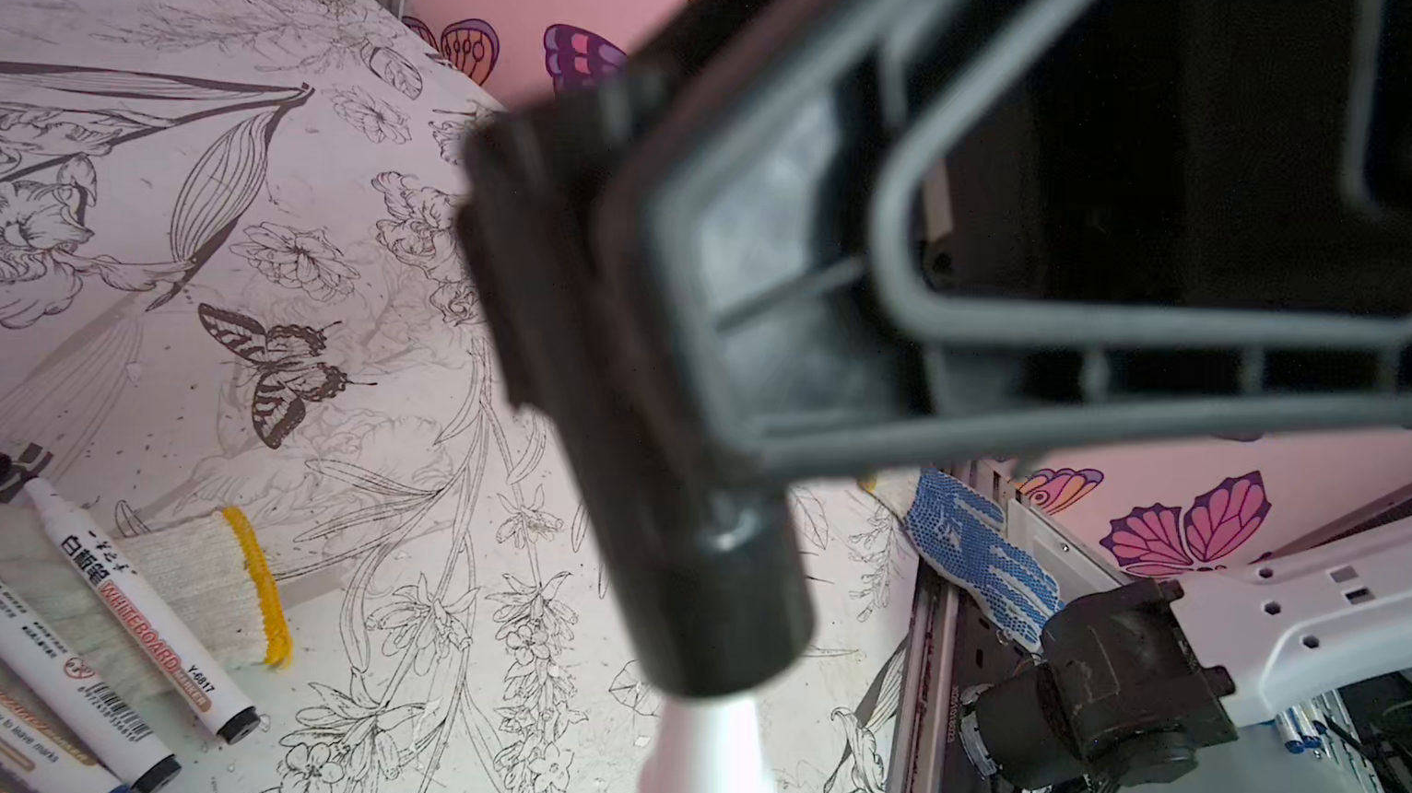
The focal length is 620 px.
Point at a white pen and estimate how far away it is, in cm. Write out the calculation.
Location: (131, 599)
Opposite edges: (31, 480), (246, 734)
Size in pixels = √((246 - 31)² + (734 - 480)²) = 333 px
True size ≈ 12.2 cm
Depth = focal length · true size / size in pixels = 620 · 12.2 / 333 = 22.7 cm
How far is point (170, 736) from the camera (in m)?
0.23
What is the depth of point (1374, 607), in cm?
27.7
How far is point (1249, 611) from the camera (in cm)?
30.6
